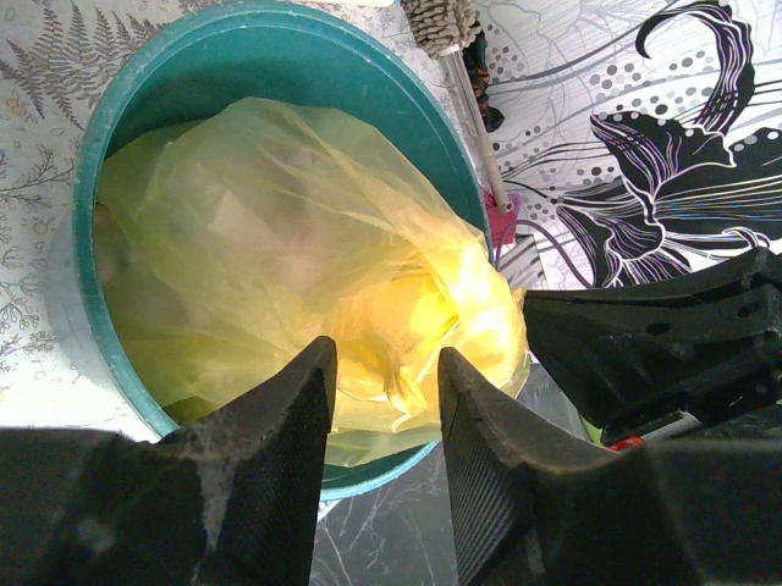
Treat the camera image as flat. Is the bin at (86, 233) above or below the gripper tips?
Above

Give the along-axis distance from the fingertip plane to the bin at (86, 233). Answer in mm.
33 mm

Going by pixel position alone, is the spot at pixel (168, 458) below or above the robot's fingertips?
Below

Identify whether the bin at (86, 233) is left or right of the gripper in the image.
Left

